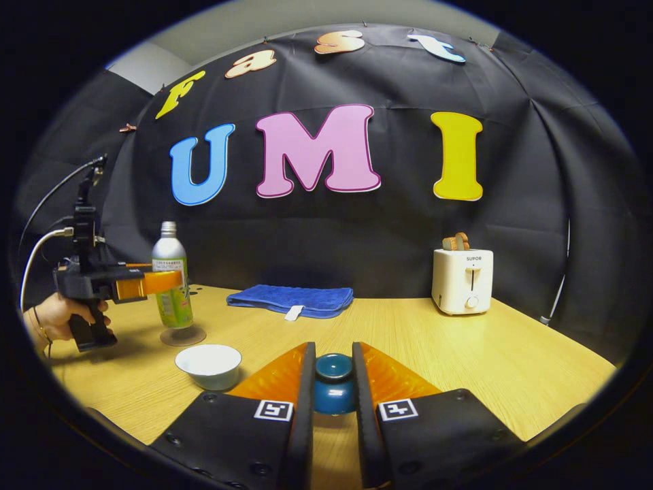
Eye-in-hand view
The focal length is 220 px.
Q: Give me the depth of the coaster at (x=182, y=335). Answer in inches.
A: approximately 13.1in
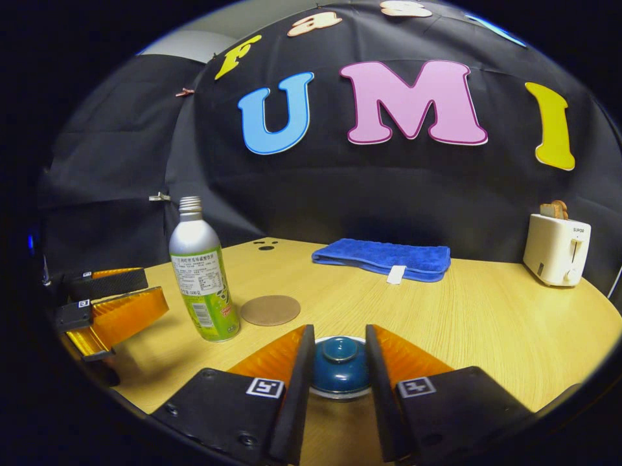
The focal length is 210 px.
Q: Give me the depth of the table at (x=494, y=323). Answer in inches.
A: approximately 7.2in
